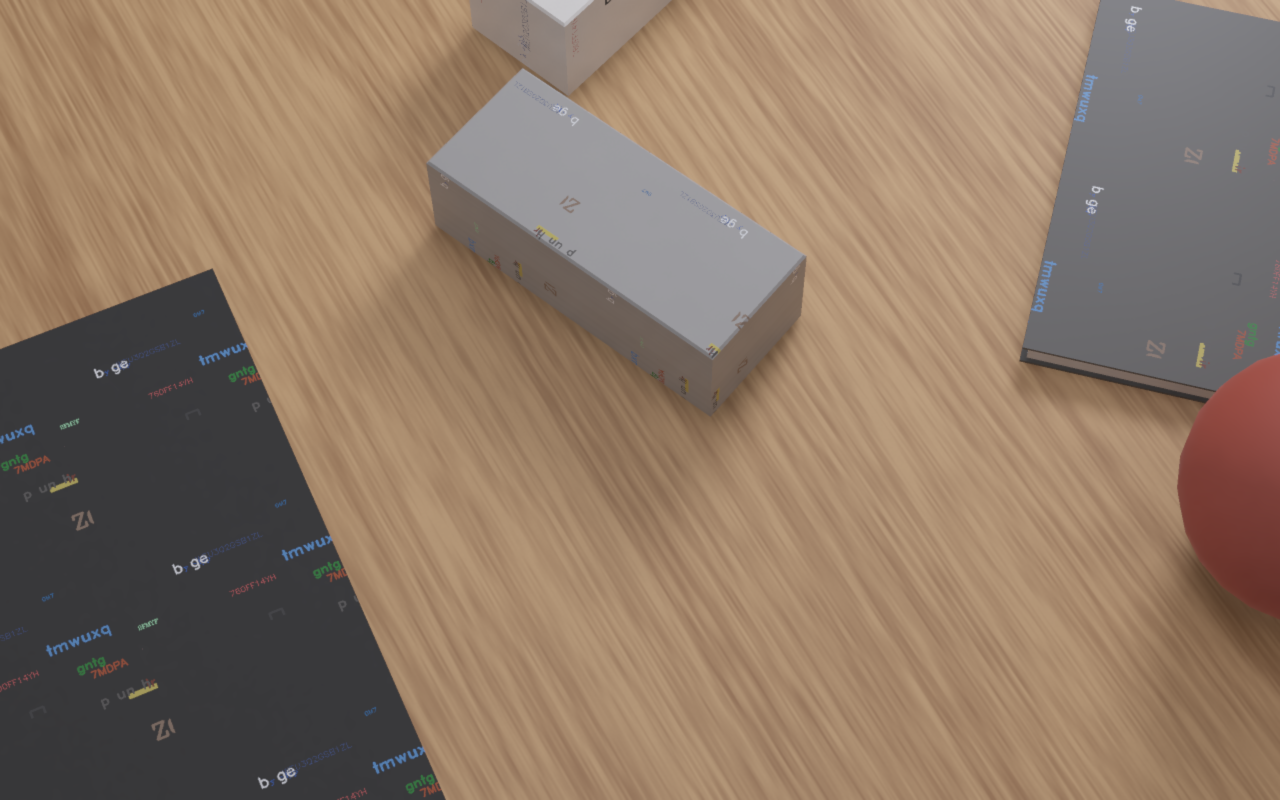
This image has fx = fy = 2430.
The box @ 617,240 is at a depth of 75.2 cm.
The box @ 617,240 has a width of 5.8 cm.
The longest visible dimension of the box @ 617,240 is 12.0 cm.
